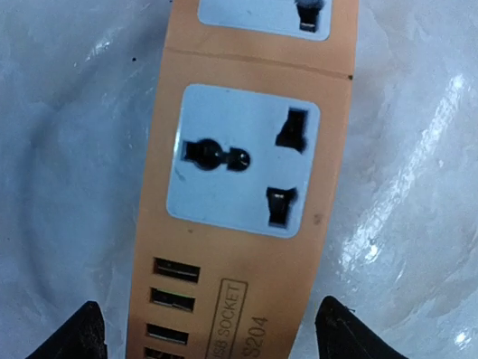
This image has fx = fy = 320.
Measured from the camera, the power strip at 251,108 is 3 inches away.
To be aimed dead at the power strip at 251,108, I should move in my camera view up.
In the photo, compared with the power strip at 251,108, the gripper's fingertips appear lower.
